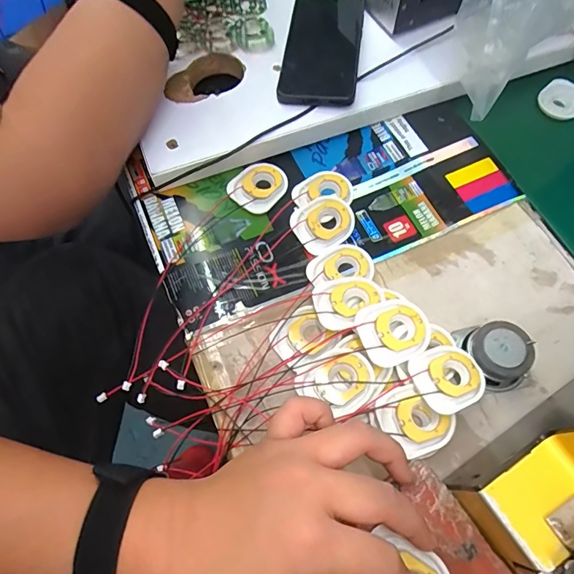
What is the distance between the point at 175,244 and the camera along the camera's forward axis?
0.39m

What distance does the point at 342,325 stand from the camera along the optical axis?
13.23 inches

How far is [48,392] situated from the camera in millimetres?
412

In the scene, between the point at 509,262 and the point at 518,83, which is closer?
the point at 509,262

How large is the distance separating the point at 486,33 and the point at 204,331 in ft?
1.12

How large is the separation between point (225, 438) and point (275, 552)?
0.420ft

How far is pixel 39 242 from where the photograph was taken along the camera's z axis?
1.597 feet

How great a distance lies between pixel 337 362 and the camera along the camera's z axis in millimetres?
327

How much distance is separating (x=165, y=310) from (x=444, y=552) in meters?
0.32

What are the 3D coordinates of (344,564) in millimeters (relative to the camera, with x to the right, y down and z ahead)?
(27, 133, 202)

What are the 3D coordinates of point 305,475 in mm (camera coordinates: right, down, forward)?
(10, 102, 228)

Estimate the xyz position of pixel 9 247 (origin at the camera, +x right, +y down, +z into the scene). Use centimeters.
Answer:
(-33.9, -4.8, 51.6)

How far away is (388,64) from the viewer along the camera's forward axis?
45.2cm

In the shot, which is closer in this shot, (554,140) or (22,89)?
(22,89)

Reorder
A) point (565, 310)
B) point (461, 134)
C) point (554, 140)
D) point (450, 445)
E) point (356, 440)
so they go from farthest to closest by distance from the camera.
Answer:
point (554, 140)
point (461, 134)
point (565, 310)
point (450, 445)
point (356, 440)

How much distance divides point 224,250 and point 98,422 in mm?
219

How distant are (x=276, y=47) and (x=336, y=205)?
0.20 meters

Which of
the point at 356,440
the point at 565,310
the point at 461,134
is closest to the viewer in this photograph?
the point at 356,440

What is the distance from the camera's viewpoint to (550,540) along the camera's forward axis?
0.747 feet

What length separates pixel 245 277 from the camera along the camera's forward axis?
376 millimetres

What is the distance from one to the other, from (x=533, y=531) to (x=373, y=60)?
1.433 feet

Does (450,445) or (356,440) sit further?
(450,445)

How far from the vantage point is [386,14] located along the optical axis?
459 millimetres
